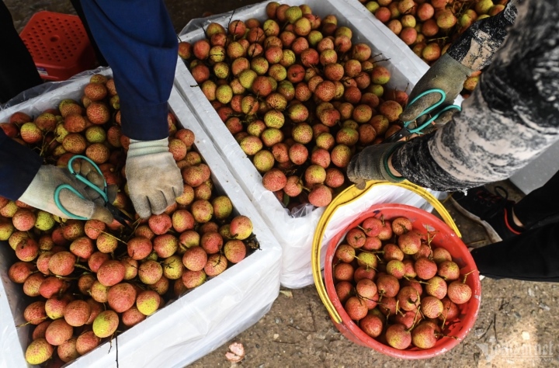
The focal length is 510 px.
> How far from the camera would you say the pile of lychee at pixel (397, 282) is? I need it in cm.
Close to 86.1 cm.
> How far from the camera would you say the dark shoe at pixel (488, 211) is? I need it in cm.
Close to 111.2 cm.
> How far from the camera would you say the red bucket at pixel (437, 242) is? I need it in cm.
Close to 92.3 cm.
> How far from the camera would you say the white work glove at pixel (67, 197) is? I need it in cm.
Close to 70.1 cm.
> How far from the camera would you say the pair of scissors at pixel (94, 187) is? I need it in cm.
Close to 72.9 cm.
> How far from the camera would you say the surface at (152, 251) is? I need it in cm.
Close to 77.7 cm.
